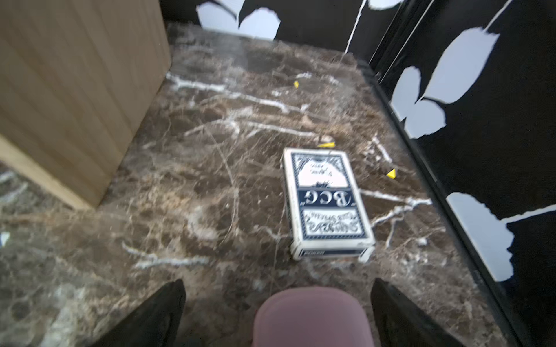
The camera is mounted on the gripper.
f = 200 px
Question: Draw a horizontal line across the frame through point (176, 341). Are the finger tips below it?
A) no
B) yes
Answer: A) no

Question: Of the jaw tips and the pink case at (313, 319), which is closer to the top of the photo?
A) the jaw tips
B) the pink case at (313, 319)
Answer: A) the jaw tips

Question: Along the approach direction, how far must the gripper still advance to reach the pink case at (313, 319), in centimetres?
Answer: 1.1 cm

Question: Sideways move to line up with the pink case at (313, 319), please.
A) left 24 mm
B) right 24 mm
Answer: B) right 24 mm

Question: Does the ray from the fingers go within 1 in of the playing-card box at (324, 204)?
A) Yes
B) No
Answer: B) No

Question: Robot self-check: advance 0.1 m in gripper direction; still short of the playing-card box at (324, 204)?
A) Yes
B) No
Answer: B) No

